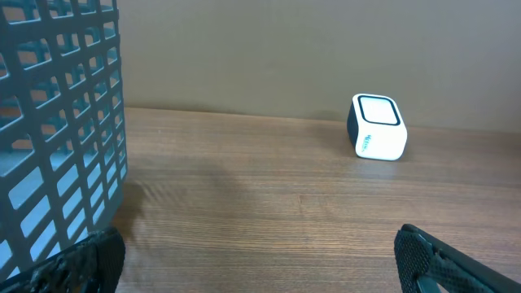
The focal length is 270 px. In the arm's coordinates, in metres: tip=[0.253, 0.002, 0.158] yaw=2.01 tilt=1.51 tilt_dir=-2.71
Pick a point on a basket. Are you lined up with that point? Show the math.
Basket: at (41, 143)
Where the gripper would land if lowered straight down: below the image
Offset right in the image ≈ -0.134 m
Offset up in the image ≈ 0.073 m
Image right, in the arm's axes = (cos(yaw), sin(yaw)) = (cos(2.01), sin(2.01)) = (-0.425, 0.905)
Image up, in the arm's axes = (-sin(yaw), cos(yaw)) = (-0.905, -0.425)
Move = offset right * image right + offset up * image up = -0.134 * (-0.425, 0.905) + 0.073 * (-0.905, -0.425) = (-0.009, -0.152) m
New position = tip + move = (0.253, 0.002) + (-0.009, -0.152) = (0.244, -0.150) m
Length of the move = sqrt((-0.009)^2 + (-0.152)^2) = 0.152 m
Lined up (within 0.02 m)? 0.152 >= 0.02, so no
